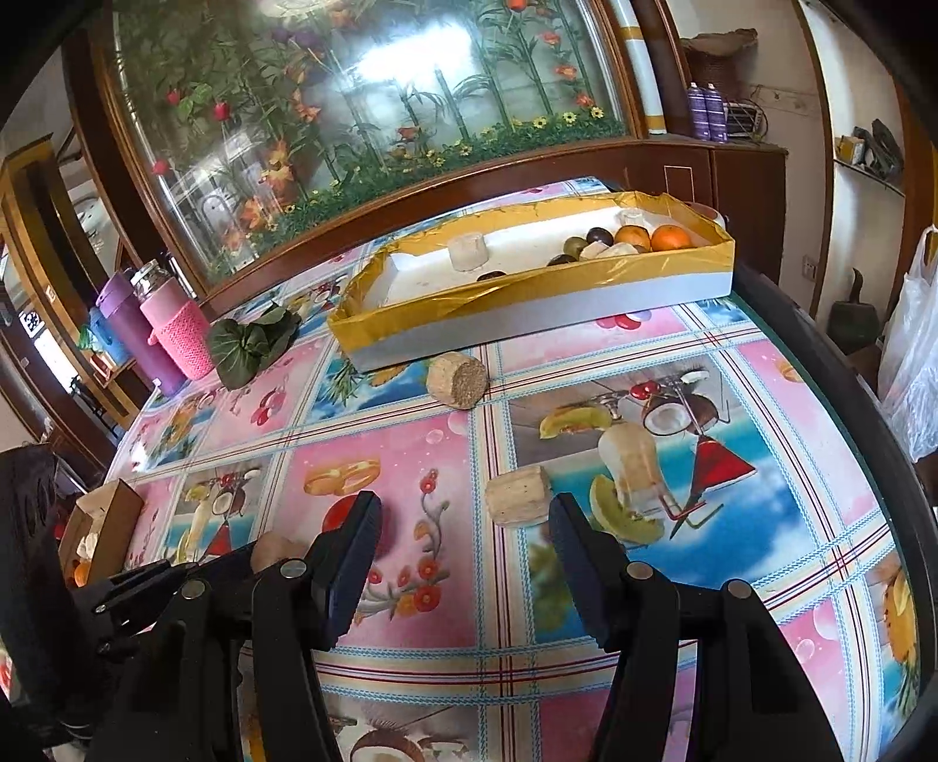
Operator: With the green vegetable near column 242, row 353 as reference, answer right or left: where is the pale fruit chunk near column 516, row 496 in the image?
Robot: Right.
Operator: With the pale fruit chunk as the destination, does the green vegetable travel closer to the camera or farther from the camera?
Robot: Closer.
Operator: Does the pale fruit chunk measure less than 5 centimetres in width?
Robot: Yes.
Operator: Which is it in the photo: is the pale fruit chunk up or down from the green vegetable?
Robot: Down.
